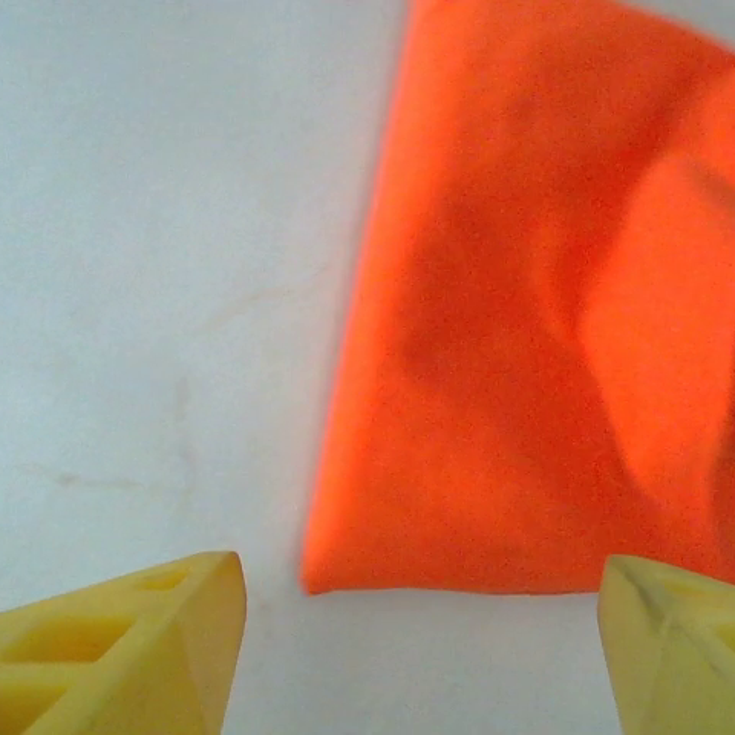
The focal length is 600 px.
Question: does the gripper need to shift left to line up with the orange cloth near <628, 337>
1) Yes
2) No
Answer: 2)

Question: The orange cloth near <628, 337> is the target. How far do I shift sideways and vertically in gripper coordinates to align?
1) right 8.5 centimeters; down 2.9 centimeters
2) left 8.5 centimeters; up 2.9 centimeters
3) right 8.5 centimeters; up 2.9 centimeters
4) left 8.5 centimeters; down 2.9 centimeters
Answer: 1)

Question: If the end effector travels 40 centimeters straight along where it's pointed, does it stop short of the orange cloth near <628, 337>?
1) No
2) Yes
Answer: 1)

